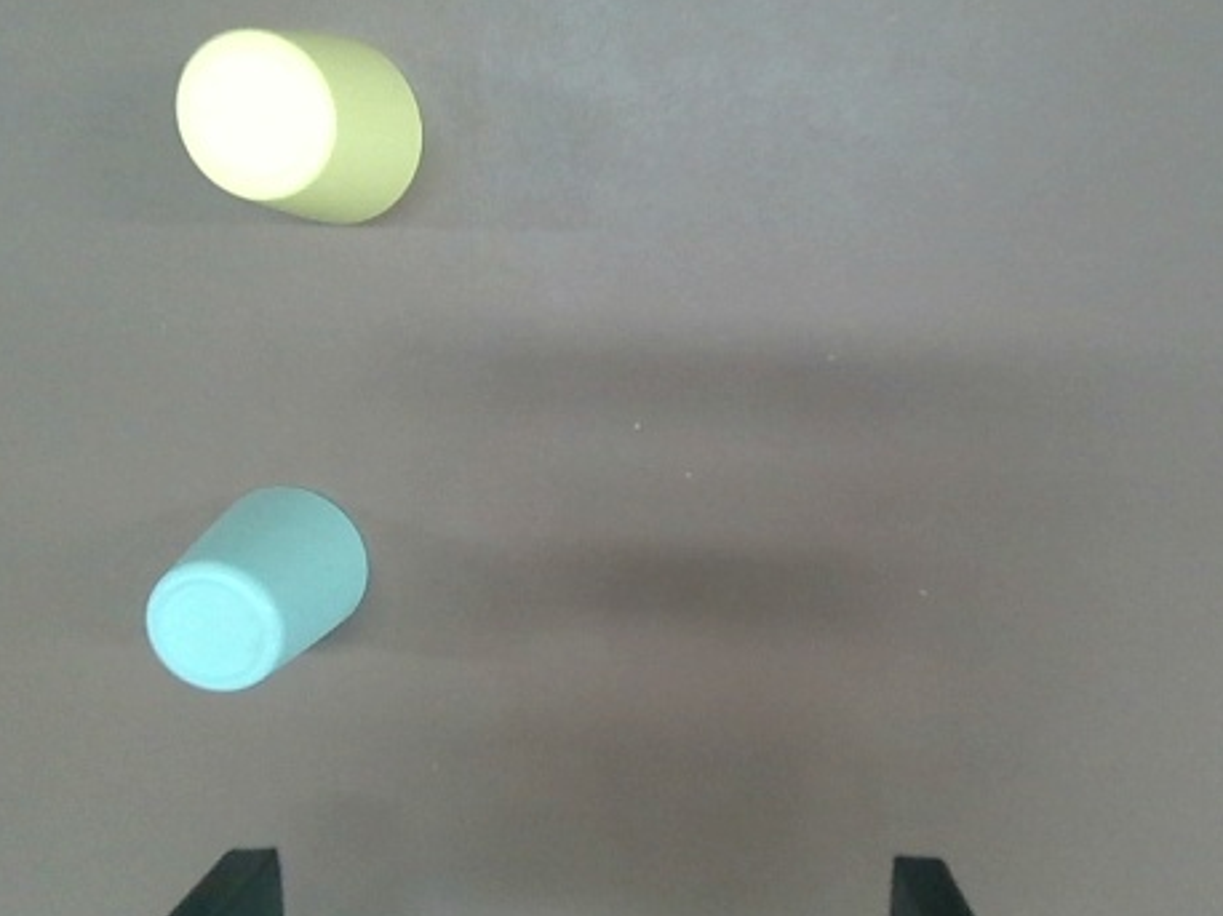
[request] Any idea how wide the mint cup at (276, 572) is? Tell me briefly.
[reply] The mint cup at (276, 572): about 64mm.
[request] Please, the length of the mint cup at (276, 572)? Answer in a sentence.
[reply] It's about 101mm long.
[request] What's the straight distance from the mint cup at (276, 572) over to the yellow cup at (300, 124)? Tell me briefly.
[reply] Estimated: 176mm.
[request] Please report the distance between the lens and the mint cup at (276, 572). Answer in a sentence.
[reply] It's roughly 422mm from the lens.
